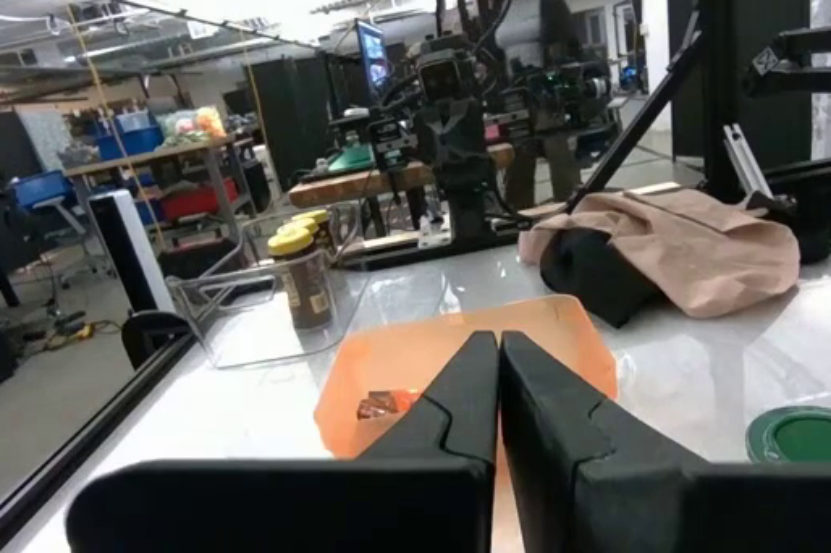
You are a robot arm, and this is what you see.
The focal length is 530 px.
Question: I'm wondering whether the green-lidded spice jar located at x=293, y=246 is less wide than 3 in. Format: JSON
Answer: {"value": true}

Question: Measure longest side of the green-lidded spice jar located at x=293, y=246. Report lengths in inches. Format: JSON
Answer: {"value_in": 4.6}

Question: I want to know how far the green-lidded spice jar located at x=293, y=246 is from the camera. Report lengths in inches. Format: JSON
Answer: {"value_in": 22.6}

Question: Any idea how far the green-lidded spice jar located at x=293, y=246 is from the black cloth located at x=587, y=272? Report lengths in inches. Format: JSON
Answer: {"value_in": 12.4}

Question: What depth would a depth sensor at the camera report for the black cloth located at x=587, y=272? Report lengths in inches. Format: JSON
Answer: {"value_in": 20.4}

